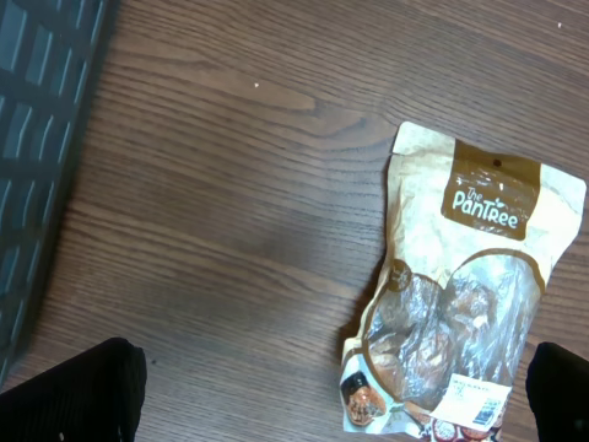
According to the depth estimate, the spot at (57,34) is 209 mm from the camera.
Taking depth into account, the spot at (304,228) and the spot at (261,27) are 149 mm apart.
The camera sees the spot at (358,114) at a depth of 294 mm.
